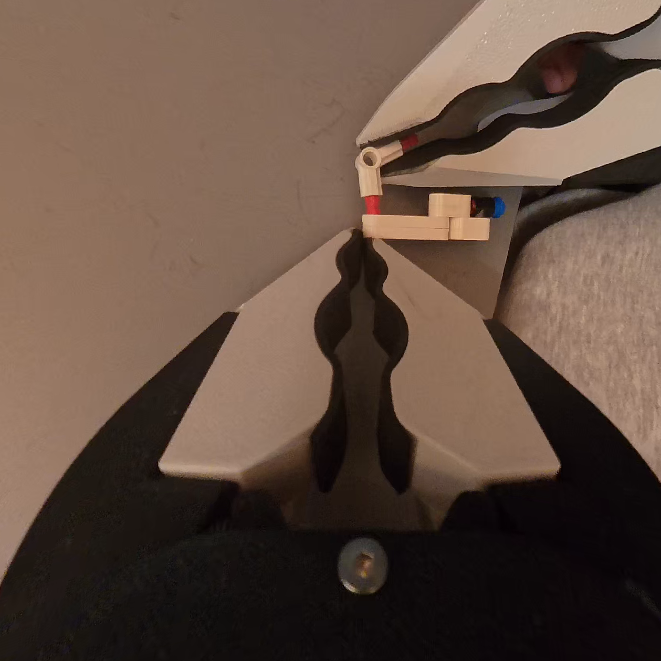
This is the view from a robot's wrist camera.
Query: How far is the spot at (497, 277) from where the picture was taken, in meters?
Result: approximately 0.170 meters
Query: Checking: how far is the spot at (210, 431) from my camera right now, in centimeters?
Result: approximately 7.5 centimeters
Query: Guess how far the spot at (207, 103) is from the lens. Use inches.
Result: approximately 5.4 inches
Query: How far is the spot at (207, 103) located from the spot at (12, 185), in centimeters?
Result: approximately 6.0 centimeters
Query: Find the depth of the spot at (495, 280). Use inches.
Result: approximately 6.7 inches
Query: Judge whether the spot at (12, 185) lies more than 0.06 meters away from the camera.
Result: yep
